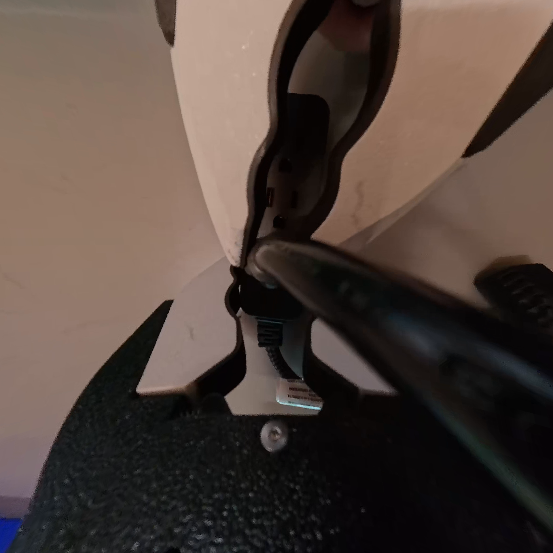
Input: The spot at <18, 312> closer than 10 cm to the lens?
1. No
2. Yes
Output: 1.
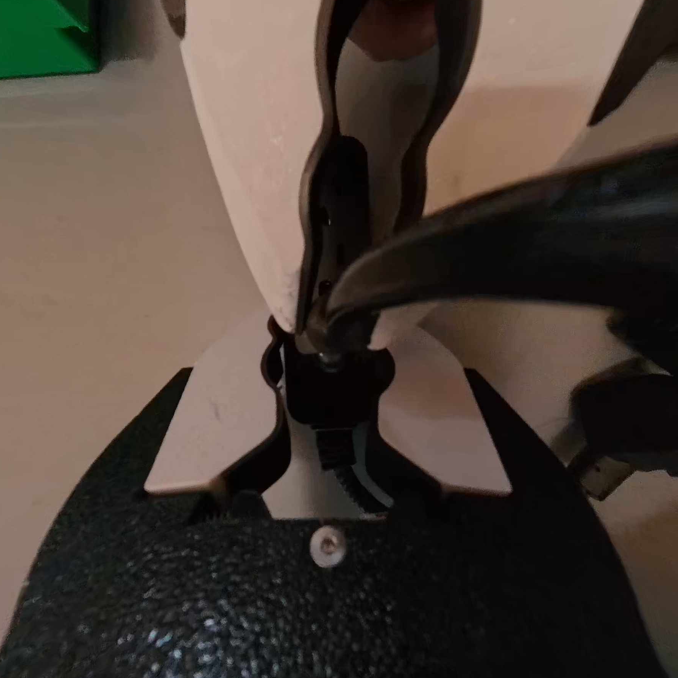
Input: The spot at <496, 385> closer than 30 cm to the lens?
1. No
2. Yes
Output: 2.
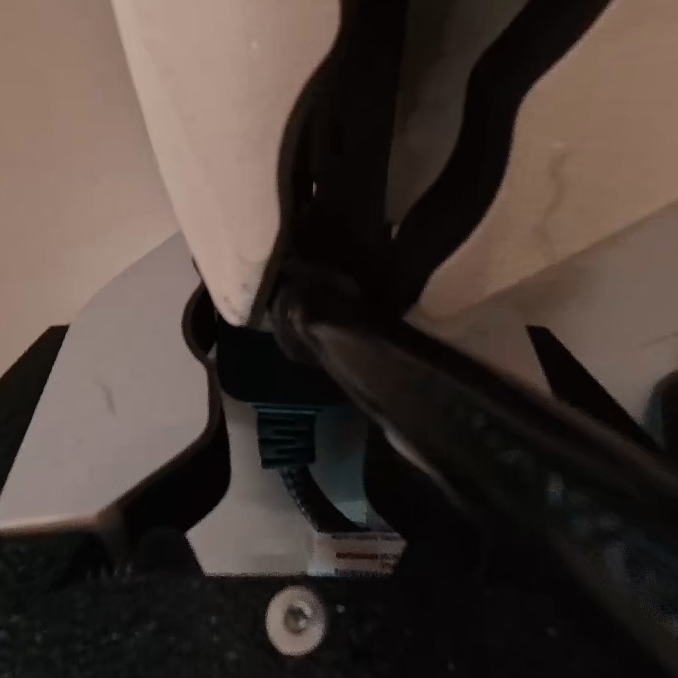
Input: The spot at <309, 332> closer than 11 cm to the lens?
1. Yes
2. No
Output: 1.
